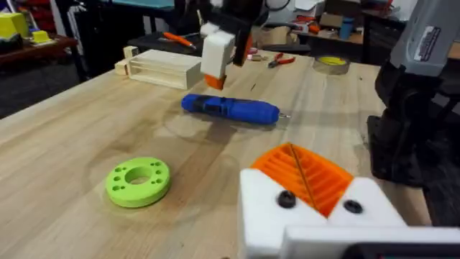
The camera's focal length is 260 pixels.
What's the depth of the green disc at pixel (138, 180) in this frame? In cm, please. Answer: 38.9 cm, roughly.
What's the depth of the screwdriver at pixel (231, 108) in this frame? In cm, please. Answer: 52.3 cm, roughly.
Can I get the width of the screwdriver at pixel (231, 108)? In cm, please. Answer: Maybe 4.3 cm.
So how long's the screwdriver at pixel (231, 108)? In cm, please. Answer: 20.6 cm or so.
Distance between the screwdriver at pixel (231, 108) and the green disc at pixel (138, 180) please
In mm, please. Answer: I'd say 229 mm.
